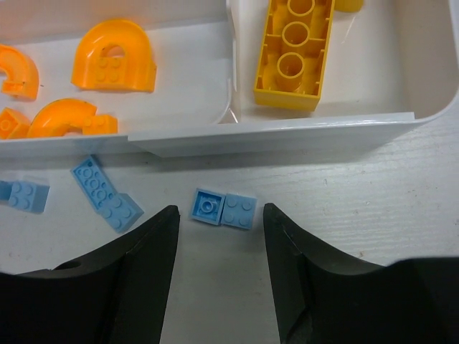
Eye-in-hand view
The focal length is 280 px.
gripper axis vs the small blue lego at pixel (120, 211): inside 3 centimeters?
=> No.
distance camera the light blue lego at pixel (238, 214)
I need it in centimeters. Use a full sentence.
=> In camera coordinates, the light blue lego at pixel (238, 214) has a depth of 14.6 centimeters.
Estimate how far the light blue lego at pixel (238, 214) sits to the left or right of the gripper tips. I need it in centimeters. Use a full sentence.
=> For the fingers to line up with the light blue lego at pixel (238, 214), the hand should shift 0.9 centimeters right.
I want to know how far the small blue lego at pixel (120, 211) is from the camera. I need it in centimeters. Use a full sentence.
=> The camera is separated from the small blue lego at pixel (120, 211) by 15.5 centimeters.
